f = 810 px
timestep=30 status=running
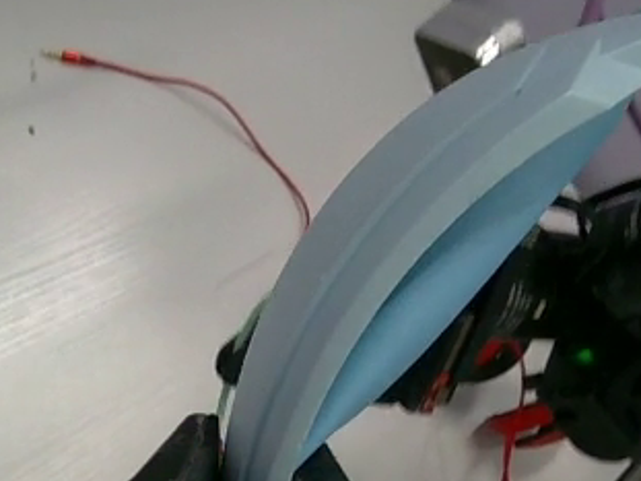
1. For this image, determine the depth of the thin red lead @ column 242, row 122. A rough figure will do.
around 640 mm
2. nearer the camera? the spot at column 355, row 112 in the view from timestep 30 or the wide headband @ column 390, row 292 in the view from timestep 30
the wide headband @ column 390, row 292 in the view from timestep 30
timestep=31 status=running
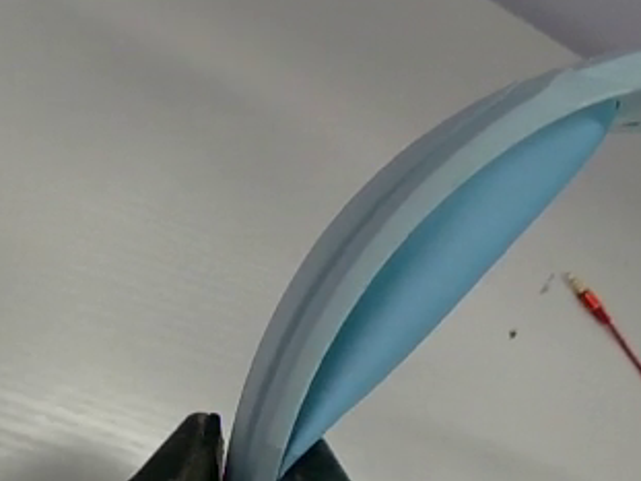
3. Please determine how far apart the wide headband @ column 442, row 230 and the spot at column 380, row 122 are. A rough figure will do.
around 334 mm
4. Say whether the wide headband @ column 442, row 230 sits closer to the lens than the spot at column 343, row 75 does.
yes
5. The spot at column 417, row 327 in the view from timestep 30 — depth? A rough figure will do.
around 121 mm
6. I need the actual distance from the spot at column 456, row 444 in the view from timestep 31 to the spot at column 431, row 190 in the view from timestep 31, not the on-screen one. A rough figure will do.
around 297 mm
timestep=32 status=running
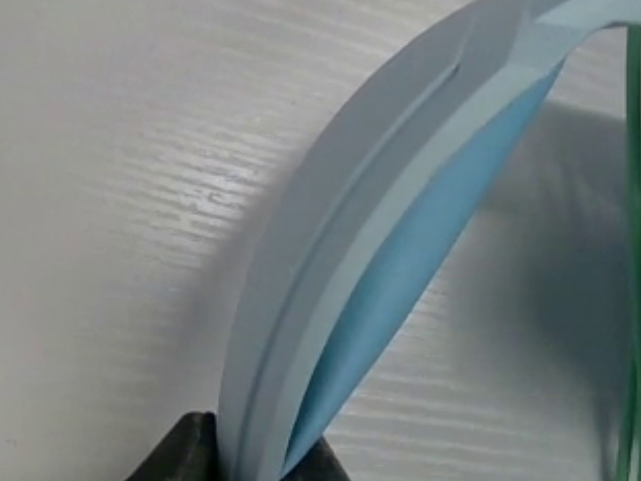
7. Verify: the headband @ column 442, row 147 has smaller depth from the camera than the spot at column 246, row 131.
yes
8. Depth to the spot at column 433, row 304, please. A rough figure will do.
around 194 mm
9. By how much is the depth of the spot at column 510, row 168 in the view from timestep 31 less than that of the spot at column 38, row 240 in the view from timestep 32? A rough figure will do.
52 mm
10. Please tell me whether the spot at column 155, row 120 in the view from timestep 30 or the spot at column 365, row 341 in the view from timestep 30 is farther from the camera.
the spot at column 155, row 120 in the view from timestep 30
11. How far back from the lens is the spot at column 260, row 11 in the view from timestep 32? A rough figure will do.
around 194 mm
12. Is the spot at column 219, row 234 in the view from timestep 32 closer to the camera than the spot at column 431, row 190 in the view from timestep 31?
no
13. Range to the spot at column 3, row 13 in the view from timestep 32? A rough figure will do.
around 176 mm
